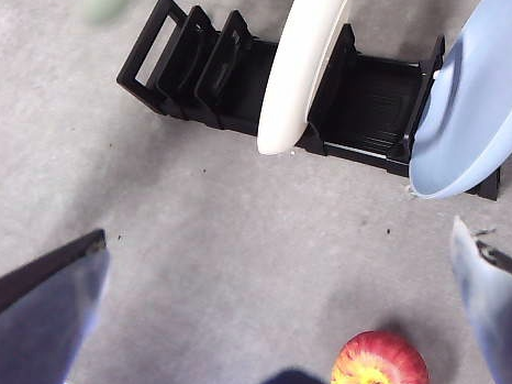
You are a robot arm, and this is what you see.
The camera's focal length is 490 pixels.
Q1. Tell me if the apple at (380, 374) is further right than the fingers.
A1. yes

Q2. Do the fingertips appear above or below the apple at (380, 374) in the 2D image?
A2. above

